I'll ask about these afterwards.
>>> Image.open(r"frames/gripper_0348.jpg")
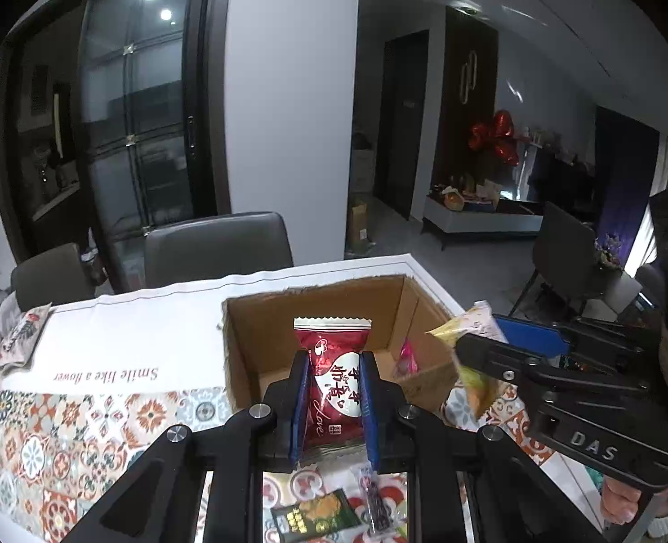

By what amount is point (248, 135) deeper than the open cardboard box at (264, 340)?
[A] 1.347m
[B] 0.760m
[B] 0.760m
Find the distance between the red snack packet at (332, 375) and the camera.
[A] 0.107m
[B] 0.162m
[A] 0.107m
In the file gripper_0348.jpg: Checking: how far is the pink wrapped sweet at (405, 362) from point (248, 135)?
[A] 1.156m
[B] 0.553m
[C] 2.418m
[A] 1.156m
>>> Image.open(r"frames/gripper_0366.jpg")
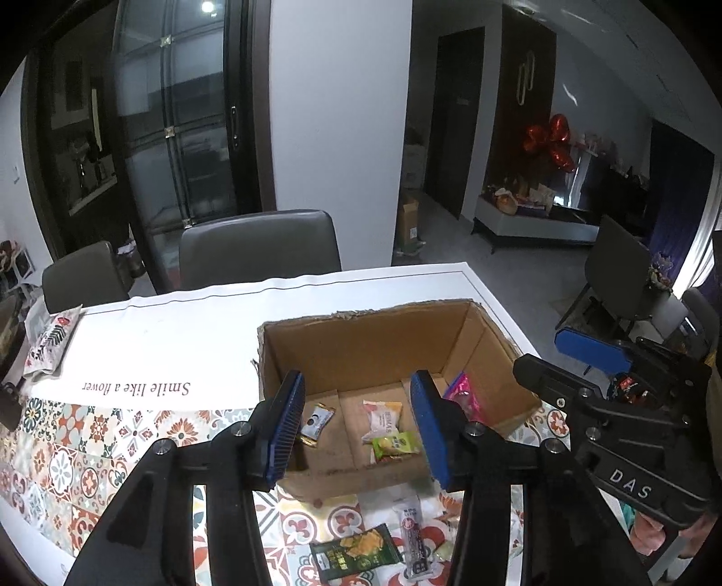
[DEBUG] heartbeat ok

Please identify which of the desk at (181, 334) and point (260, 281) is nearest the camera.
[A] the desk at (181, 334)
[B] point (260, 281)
[A] the desk at (181, 334)
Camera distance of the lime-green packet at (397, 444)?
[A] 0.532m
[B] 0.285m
[B] 0.285m
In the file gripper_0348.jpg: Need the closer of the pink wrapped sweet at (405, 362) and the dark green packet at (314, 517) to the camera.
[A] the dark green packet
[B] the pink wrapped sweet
[A] the dark green packet
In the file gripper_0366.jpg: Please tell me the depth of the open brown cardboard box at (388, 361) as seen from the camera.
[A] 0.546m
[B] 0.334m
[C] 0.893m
[B] 0.334m
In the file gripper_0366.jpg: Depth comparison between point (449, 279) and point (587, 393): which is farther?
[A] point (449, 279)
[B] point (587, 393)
[A] point (449, 279)
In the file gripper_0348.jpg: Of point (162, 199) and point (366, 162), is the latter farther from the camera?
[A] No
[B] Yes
[B] Yes
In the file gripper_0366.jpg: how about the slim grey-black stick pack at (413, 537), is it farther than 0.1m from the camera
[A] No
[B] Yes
[B] Yes
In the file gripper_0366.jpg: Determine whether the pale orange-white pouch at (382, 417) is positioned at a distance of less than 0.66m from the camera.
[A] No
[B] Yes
[B] Yes
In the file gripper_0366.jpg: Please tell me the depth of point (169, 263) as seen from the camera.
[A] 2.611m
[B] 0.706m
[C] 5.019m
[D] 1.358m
[D] 1.358m
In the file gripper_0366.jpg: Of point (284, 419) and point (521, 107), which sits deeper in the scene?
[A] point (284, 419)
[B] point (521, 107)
[B] point (521, 107)
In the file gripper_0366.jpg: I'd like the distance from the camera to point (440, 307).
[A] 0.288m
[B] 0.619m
[A] 0.288m
